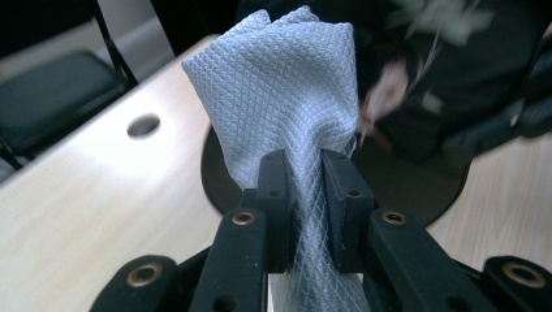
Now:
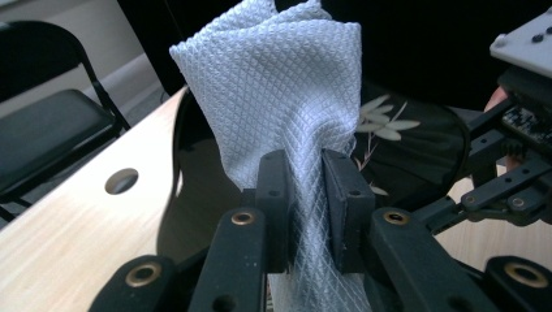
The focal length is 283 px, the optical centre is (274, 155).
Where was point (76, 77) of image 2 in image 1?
[89, 36]
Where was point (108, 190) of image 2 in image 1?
[131, 133]
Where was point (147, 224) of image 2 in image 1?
[170, 165]
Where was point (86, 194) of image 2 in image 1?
[107, 136]
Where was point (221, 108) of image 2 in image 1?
moved
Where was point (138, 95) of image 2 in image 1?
[148, 62]
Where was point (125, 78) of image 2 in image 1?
[136, 43]
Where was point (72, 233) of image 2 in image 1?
[95, 171]
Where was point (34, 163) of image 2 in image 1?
[48, 118]
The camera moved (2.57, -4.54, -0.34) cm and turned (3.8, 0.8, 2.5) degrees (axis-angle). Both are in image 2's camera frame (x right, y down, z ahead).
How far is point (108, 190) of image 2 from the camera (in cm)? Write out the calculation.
Match in image 1: (131, 133)
Lens distortion: small
Without the rotation = (131, 133) rotated by (-3.8, -0.8, -2.5) degrees = (126, 158)
Shift in y = 158 - 190 = -32 px
Pixels from centre = 158 - 155 = 3 px
Depth = (focal length × move down - pixels from centre × move ahead) / shift = (283 × (-4.54) - 3 × (-0.34)) / (-32) = (-1284.82 - (-1.02)) / (-32) = -1283.8 / (-32) = 40.1 cm
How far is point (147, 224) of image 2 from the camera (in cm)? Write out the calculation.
Match in image 1: (170, 165)
Lens distortion: small
Without the rotation = (170, 165) rotated by (-3.8, -0.8, -2.5) degrees = (166, 189)
Shift in y = 189 - 224 = -35 px
Pixels from centre = 189 - 155 = 34 px
Depth = (focal length × move down - pixels from centre × move ahead) / shift = (283 × (-4.54) - 34 × (-0.34)) / (-35) = (-1284.82 - (-11.56)) / (-35) = -1273.26 / (-35) = 36.4 cm
